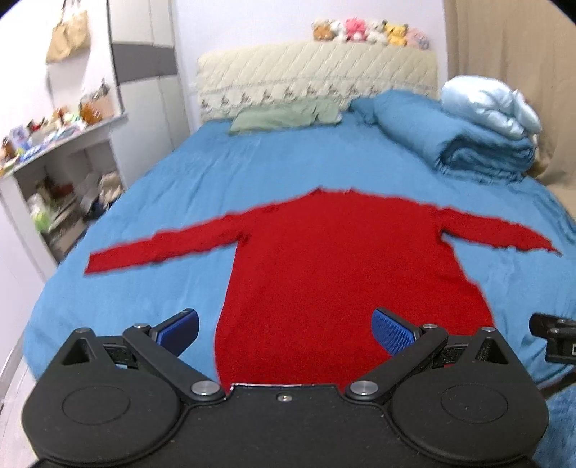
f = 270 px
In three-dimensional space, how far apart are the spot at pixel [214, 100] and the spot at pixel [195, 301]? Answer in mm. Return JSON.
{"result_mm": 1828}
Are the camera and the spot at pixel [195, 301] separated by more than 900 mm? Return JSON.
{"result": false}
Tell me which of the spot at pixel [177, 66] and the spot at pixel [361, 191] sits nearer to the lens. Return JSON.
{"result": "spot at pixel [361, 191]"}
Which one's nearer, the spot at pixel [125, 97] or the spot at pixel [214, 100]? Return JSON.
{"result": "spot at pixel [125, 97]"}
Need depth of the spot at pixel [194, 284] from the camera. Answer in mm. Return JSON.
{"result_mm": 451}
